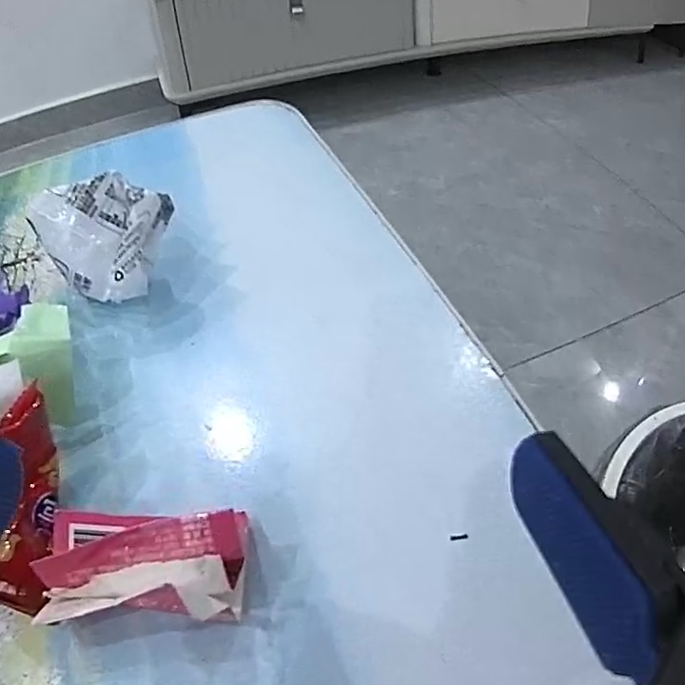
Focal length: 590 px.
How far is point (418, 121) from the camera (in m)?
1.379
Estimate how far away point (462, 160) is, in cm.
122.5
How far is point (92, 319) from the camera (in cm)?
29.2
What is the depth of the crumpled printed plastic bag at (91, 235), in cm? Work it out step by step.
True size ≈ 6.6 cm
Edges: (74, 290), (113, 171)
Apparent size = √((113 - 74)² + (290 - 171)²) = 125 px
Distance from the camera = focal length × true size / apparent size = 590 × 6.6 / 125 = 31.2 cm
